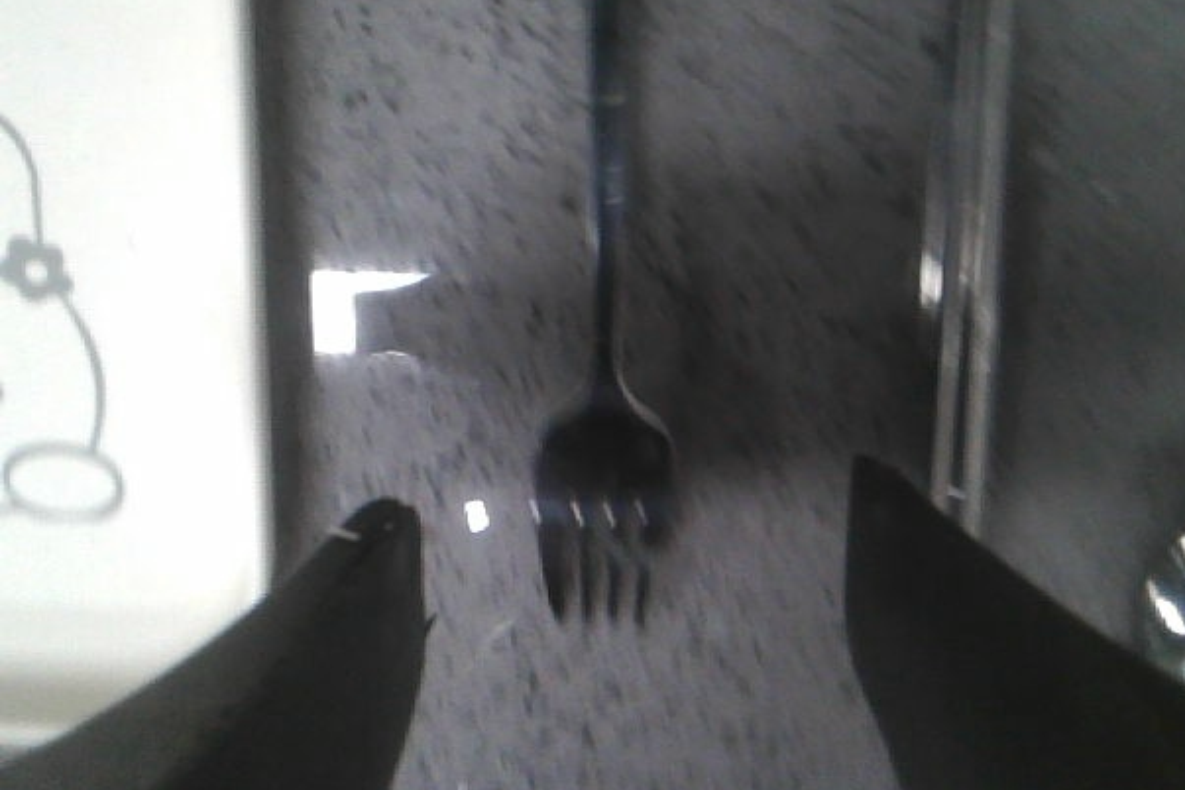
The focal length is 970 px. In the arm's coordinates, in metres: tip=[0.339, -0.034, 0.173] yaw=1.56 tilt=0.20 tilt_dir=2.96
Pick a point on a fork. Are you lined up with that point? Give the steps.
Fork: at (604, 458)
Spot straight below the gripper: (632, 426)
Error right in the picture ≈ -0.005 m
Error up in the picture ≈ -0.006 m
Picture right, in the arm's axes = (cos(yaw), sin(yaw)) = (cos(1.56), sin(1.56)) = (0.011, 1.000)
Picture up, in the arm's axes = (-sin(yaw), cos(yaw)) = (-1.000, 0.011)
Move = error right × picture right + error up × picture up = -0.005 × (0.011, 1.000) + (-0.006) × (-1.000, 0.011) = (0.006, -0.005) m
Target = tip + move = (0.339, -0.034) + (0.006, -0.005) = (0.345, -0.039) m
Length of the move = √(0.006² + (-0.005)²) = 0.008 m
Lined up (within 0.02 m)? 0.008 < 0.02, so yes
